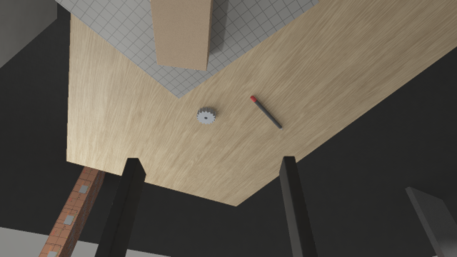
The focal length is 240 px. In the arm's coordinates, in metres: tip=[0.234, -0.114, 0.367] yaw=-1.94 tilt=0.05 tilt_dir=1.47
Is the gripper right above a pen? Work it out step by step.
Pen: pixel (265, 112)
Going straight down, the gripper lands: above the picture
Offset right in the picture ≈ 0.080 m
Offset up in the picture ≈ -0.283 m
Picture right, in the arm's axes = (cos(yaw), sin(yaw)) = (cos(-1.94), sin(-1.94)) = (-0.361, -0.933)
Picture up, in the arm's axes = (-sin(yaw), cos(yaw)) = (0.933, -0.361)
Move = offset right × picture right + offset up × picture up = 0.080 × (-0.361, -0.933) + (-0.283) × (0.933, -0.361) = (-0.293, 0.028) m
Goal = tip + move = (0.234, -0.114) + (-0.293, 0.028) = (-0.059, -0.086) m
Distance to move = √((-0.293)² + 0.028²) = 0.294 m
Lined up (within 0.02 m)? 0.294 ≥ 0.02, so no
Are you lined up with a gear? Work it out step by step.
Gear: pixel (206, 115)
Going straight down, the gripper lands: above the picture
Offset right in the picture ≈ -0.060 m
Offset up in the picture ≈ -0.290 m
Picture right, in the arm's axes = (cos(yaw), sin(yaw)) = (cos(-1.94), sin(-1.94)) = (-0.361, -0.933)
Picture up, in the arm's axes = (-sin(yaw), cos(yaw)) = (0.933, -0.361)
Move = offset right × picture right + offset up × picture up = -0.060 × (-0.361, -0.933) + (-0.290) × (0.933, -0.361) = (-0.249, 0.161) m
Goal = tip + move = (0.234, -0.114) + (-0.249, 0.161) = (-0.015, 0.047) m
Distance to move = √((-0.249)² + 0.161²) = 0.297 m
Lined up (within 0.02 m)? 0.297 ≥ 0.02, so no
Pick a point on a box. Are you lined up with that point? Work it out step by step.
Box: pixel (182, 32)
Going straight down, the gripper lands: above the picture
Offset right in the picture ≈ -0.076 m
Offset up in the picture ≈ -0.069 m
Picture right, in the arm's axes = (cos(yaw), sin(yaw)) = (cos(-1.94), sin(-1.94)) = (-0.361, -0.933)
Picture up, in the arm's axes = (-sin(yaw), cos(yaw)) = (0.933, -0.361)
Move = offset right × picture right + offset up × picture up = -0.076 × (-0.361, -0.933) + (-0.069) × (0.933, -0.361) = (-0.037, 0.096) m
Goal = tip + move = (0.234, -0.114) + (-0.037, 0.096) = (0.197, -0.018) m
Distance to move = √((-0.037)² + 0.096²) = 0.103 m
Lined up (within 0.02 m)? 0.103 ≥ 0.02, so no
